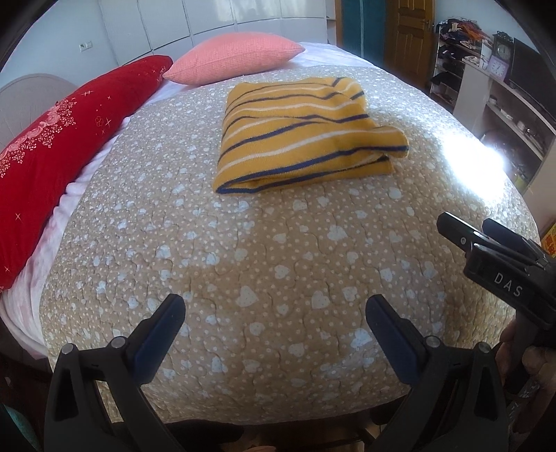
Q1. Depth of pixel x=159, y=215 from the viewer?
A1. It's about 23.0 centimeters away.

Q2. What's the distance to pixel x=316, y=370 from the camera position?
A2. Maybe 14.1 centimeters.

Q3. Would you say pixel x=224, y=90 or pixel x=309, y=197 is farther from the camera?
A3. Pixel x=224, y=90, it's more distant.

